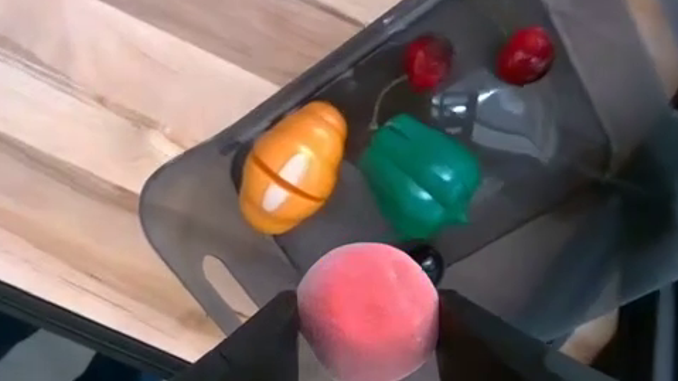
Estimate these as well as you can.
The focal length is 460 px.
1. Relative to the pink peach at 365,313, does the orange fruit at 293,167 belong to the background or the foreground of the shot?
the background
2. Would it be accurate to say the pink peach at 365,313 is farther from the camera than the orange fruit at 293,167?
no
